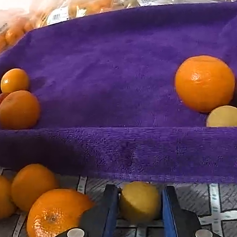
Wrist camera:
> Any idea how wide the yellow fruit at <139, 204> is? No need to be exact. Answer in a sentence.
The real width of the yellow fruit at <139, 204> is roughly 21 millimetres.
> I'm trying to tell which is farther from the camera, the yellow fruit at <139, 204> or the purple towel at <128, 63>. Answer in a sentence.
Between the yellow fruit at <139, 204> and the purple towel at <128, 63>, the more distant from the lens is the purple towel.
